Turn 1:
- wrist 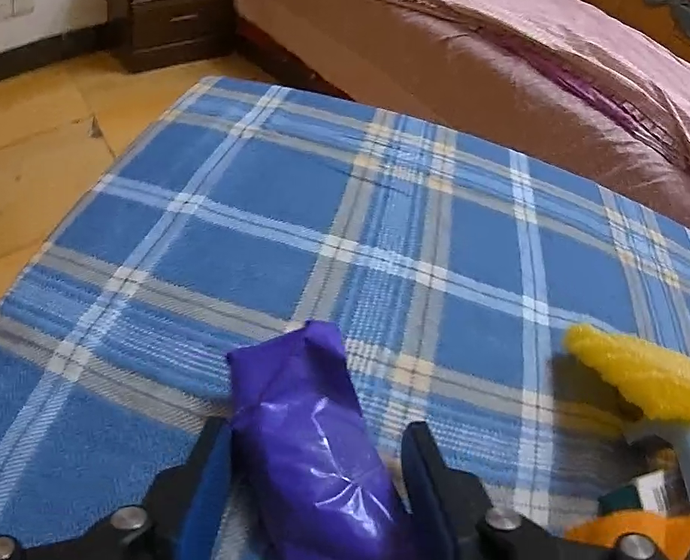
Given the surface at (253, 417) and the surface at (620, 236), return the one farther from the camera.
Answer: The surface at (620, 236).
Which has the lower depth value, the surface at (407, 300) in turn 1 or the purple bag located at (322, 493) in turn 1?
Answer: The purple bag located at (322, 493) in turn 1.
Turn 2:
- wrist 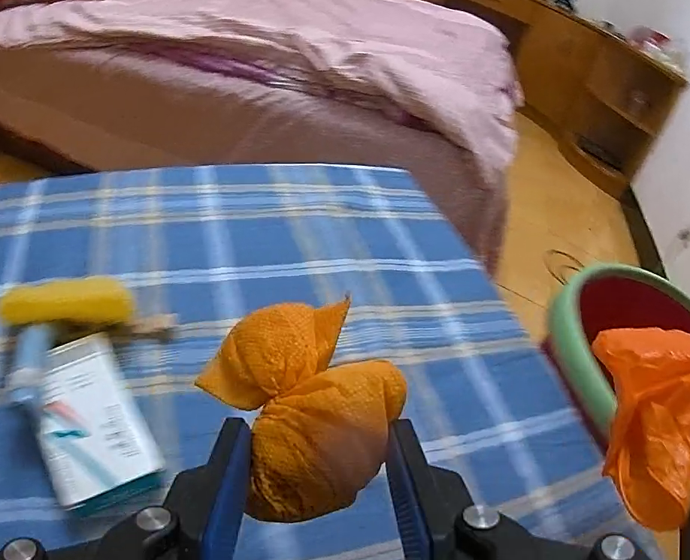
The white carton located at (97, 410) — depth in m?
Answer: 0.191 metres.
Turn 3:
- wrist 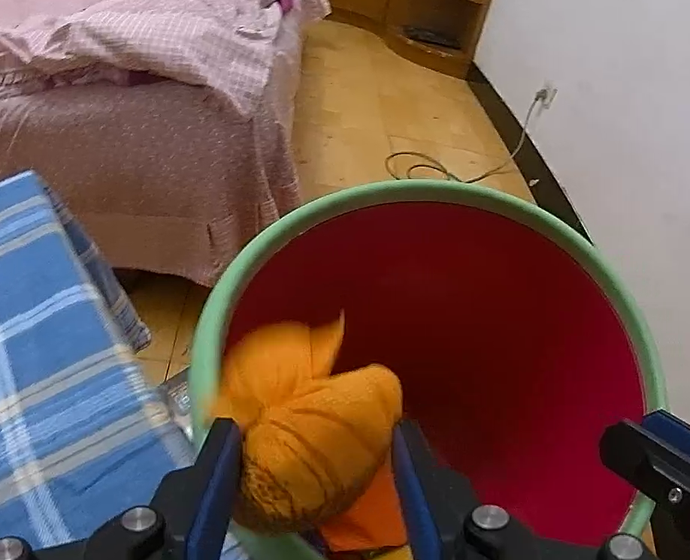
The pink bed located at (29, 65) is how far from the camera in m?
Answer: 0.553 metres.
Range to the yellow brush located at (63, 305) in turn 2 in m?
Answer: 0.210 metres.
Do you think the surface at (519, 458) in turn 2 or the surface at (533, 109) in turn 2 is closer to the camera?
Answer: The surface at (519, 458) in turn 2.
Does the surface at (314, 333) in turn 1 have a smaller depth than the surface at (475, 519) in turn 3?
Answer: No.
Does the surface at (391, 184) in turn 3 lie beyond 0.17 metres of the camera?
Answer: Yes.
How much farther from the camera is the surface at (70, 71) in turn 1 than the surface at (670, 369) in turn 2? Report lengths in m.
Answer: 1.229 metres.
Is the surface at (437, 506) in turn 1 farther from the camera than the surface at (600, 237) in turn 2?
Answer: No.
